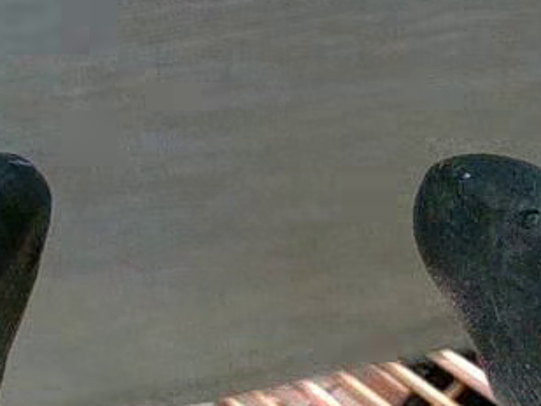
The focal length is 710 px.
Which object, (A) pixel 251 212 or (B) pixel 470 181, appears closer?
(B) pixel 470 181

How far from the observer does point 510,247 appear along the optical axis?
83 mm

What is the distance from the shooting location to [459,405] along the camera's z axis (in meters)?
0.623

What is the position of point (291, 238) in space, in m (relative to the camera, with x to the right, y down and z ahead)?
(0.006, 0.011, 0.226)

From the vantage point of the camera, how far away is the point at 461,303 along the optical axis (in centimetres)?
10.0

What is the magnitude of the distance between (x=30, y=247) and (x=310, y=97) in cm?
11.9

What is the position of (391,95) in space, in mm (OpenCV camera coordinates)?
(34, -31, 206)

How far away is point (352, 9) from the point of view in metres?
0.187

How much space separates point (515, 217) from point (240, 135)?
0.411 ft

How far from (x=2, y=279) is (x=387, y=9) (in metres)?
0.139

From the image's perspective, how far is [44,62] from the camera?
173 millimetres

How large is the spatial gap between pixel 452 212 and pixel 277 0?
0.334ft

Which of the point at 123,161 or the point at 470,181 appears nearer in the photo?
the point at 470,181

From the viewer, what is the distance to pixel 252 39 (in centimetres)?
18.5

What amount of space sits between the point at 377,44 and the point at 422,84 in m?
0.020

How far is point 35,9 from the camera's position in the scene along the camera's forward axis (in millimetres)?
164

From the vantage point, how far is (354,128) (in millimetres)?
210

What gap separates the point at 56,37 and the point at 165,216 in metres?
0.063

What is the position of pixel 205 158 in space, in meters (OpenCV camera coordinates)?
(-0.019, -0.013, 0.201)

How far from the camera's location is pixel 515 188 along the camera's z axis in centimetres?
8.6
